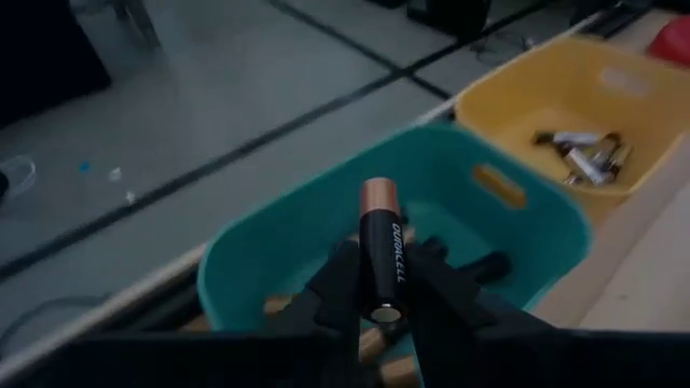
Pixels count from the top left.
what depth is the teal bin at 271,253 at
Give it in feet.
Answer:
0.6 feet
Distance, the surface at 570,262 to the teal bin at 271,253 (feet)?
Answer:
0.4 feet
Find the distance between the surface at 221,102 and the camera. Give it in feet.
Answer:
5.7 feet
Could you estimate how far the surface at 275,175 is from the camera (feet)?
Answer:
4.6 feet
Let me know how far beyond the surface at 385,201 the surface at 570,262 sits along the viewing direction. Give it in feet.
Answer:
0.1 feet
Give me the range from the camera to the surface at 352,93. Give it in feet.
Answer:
5.8 feet
